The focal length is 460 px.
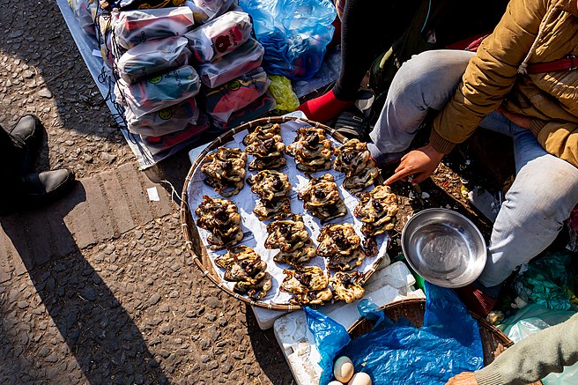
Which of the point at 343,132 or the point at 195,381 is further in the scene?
the point at 343,132

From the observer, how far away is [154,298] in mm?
2539

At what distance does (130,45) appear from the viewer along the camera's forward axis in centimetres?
257

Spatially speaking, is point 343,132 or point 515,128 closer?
point 515,128

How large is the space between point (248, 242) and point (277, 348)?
0.57 meters

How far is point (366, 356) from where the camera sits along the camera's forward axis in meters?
2.19

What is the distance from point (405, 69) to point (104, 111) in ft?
6.68

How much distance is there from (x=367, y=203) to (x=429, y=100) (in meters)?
0.61

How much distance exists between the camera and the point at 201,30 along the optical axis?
8.86 feet

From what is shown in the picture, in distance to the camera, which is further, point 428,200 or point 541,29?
point 428,200

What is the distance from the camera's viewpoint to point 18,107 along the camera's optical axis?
3.14 metres

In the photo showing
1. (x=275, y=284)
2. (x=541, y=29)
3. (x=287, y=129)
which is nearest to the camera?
(x=541, y=29)

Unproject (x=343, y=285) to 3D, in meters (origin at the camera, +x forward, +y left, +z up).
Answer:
(2.30, -0.27, -0.46)

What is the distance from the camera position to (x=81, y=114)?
10.3 ft

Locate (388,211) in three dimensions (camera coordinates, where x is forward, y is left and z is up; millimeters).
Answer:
(2429, -512, -100)

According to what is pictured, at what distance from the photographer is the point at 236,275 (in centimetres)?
224

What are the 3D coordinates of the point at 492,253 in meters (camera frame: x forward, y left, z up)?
(2.30, -0.98, -0.29)

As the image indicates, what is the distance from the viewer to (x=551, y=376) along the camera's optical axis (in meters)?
2.12

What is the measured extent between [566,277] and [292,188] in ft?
4.84

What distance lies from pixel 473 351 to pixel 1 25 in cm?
398

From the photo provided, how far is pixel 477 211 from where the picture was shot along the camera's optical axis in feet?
9.27

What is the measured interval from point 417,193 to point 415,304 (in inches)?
31.2

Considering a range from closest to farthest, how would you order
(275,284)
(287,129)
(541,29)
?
1. (541,29)
2. (275,284)
3. (287,129)
